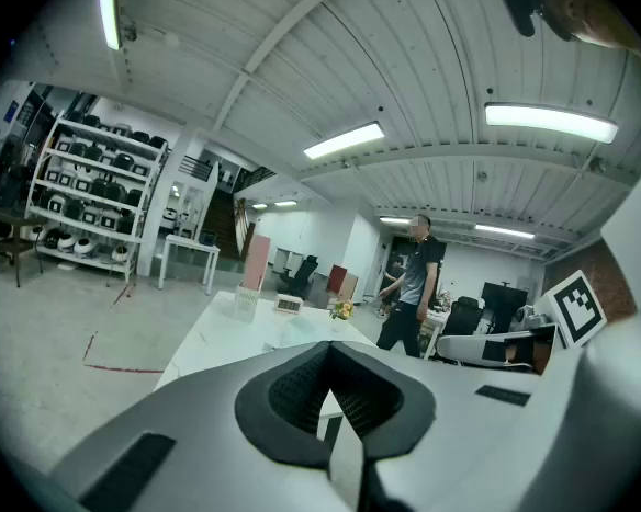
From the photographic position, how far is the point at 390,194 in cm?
339.8

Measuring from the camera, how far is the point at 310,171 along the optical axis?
339.8 cm

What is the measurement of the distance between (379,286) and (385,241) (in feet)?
4.838

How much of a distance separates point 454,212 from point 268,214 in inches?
208.36

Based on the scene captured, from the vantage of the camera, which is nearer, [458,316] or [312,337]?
[312,337]

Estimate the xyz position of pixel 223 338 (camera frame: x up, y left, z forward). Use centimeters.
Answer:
(-23.5, 28.2, 41.2)

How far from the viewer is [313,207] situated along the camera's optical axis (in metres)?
4.800

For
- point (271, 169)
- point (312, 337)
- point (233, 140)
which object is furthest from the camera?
point (271, 169)

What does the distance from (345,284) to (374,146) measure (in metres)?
2.788

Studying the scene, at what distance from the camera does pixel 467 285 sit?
11.063 feet

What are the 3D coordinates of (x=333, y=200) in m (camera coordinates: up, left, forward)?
(1.544, -0.339, 4.418)

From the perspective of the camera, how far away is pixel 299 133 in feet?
7.522

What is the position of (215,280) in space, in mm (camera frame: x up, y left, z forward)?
(-484, 2153, 3083)

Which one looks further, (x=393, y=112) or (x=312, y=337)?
(x=393, y=112)

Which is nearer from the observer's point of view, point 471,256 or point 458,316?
point 458,316

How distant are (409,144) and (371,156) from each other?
641mm

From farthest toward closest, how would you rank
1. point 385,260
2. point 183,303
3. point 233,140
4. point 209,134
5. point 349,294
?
point 385,260, point 349,294, point 233,140, point 209,134, point 183,303

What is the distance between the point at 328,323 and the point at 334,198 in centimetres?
411.3

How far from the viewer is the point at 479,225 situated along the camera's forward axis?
2.384 m

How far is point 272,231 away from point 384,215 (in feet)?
11.421

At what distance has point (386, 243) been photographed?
4.819 m

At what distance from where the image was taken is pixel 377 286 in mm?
5090

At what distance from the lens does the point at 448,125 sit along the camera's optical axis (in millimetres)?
1284
